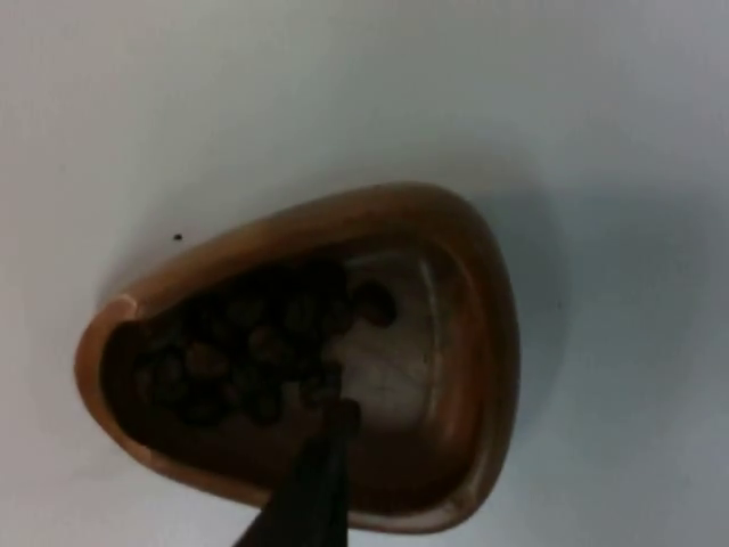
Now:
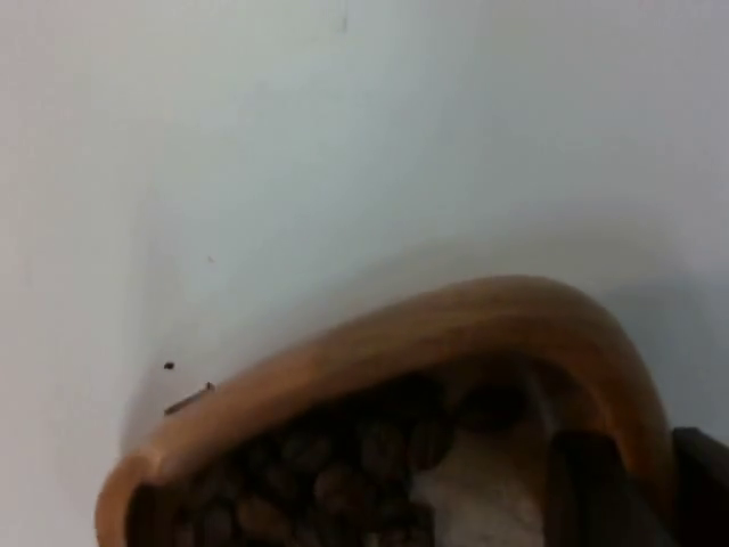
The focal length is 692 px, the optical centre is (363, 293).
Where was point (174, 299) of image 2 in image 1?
[182, 180]
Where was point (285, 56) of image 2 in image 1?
out of view
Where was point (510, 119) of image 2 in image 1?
[452, 34]
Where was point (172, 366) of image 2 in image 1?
[180, 237]
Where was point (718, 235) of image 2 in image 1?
[610, 129]
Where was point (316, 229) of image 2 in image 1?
[297, 123]
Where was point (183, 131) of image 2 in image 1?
[189, 40]
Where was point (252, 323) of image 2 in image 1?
[245, 200]
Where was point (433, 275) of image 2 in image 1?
[390, 161]
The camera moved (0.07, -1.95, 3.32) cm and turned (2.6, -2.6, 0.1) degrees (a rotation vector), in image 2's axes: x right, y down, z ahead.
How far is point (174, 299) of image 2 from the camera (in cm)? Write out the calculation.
Same point in image 1: (182, 180)
Lens distortion: small
With the camera's turn undone = (182, 180) rotated by (-2.6, 2.6, -0.1) degrees = (216, 213)
Disparity in y = 213 - 299 = -86 px
Pixels from centre = 213 - 293 = -80 px
Depth = (focal length * move down - pixels from centre * move ahead) / disparity = (692 * (-1.95) - (-80) * 3.32) / (-86) = (-1349.4 - (-265.6)) / (-86) = -1083.8 / (-86) = 12.6 cm
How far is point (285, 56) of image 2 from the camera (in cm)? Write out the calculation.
Same point in image 1: out of view, so can't triangulate
Depth by eye: about 12.1 cm
